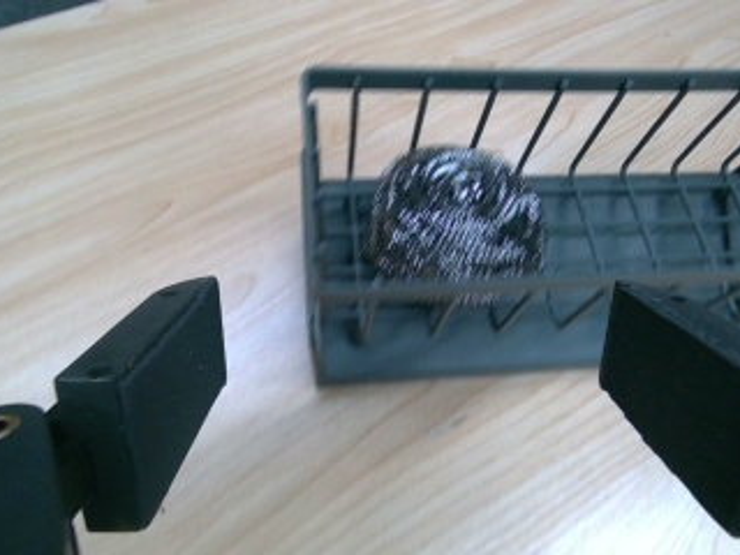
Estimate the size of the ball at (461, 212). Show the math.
True size ~ 6.2 cm
Opposite edges: (372, 209), (538, 216)
Size in the image = sqrt((538 - 372)**2 + (216 - 209)**2) = 166 px
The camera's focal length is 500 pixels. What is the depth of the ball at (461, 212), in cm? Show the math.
Depth = focal length * true size / size in the image = 500 * 6.2 / 166 = 18.7 cm
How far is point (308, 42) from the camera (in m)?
0.339
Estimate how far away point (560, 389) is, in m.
0.245
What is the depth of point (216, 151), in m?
0.292
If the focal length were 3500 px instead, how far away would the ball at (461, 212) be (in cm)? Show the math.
Depth = focal length * true size / size in the image = 3500 * 6.2 / 166 = 130.7 cm
